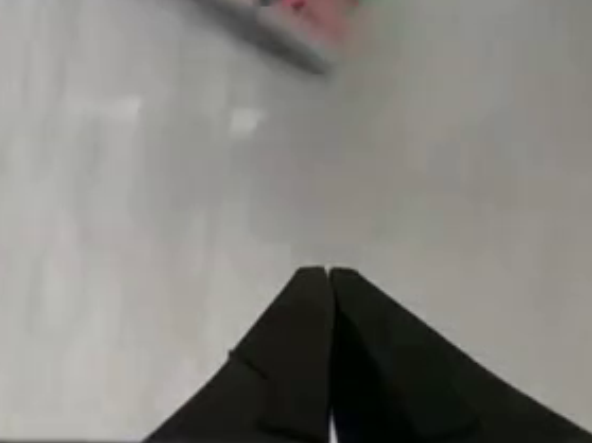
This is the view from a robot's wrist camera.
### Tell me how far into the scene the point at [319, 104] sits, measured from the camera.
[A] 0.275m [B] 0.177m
[B]

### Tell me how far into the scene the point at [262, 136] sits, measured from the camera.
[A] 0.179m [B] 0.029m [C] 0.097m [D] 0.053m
[A]

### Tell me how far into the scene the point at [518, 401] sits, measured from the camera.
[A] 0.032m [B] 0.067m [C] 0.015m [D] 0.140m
[B]

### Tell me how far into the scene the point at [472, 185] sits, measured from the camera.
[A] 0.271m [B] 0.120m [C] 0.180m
[C]

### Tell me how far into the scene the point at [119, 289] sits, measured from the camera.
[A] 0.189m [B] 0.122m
[A]

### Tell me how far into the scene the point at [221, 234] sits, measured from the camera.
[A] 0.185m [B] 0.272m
[A]

